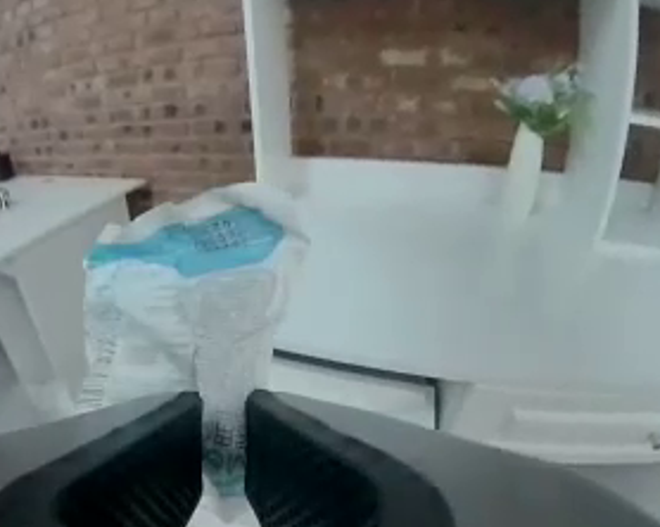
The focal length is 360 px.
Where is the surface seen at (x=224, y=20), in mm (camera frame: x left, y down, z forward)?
(260, -664, 810)

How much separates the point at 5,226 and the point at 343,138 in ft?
3.195

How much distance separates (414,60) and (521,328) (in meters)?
0.660

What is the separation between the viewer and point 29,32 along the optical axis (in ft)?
2.778

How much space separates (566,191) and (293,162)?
2.226 feet

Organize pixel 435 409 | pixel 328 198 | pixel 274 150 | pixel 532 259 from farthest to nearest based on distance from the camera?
1. pixel 328 198
2. pixel 274 150
3. pixel 532 259
4. pixel 435 409

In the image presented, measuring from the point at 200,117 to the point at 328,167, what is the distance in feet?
1.399

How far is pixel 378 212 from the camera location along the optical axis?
0.800 meters

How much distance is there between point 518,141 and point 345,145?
42.7cm

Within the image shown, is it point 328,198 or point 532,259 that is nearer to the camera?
point 532,259

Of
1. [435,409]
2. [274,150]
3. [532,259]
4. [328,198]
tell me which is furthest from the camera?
[328,198]

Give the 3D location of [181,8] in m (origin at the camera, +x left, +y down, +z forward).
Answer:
(0.389, -0.726, 0.797)

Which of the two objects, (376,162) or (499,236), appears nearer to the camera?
(499,236)

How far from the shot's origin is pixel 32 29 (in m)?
0.841

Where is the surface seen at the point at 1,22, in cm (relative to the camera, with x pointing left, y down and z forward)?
(125.4, -94.6, 82.4)

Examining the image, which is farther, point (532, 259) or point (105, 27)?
point (105, 27)

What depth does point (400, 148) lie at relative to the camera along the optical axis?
93.3cm

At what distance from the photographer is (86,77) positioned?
3.047 ft

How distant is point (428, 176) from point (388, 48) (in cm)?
33.2

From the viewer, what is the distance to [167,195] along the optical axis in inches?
44.05

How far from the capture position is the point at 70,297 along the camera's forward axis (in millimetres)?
837

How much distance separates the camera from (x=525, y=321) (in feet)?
1.672

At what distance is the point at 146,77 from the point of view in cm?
91.3
